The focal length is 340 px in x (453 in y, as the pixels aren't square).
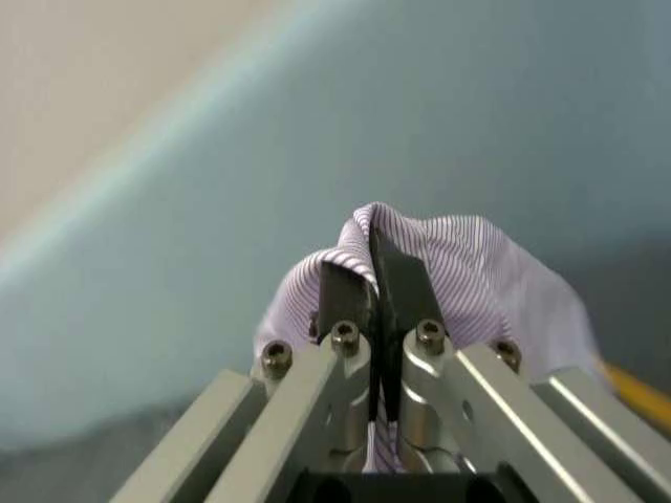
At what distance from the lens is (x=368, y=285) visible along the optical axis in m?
0.123

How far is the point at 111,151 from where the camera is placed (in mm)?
655

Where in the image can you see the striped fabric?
(440, 261)

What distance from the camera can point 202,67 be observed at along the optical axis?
560 millimetres
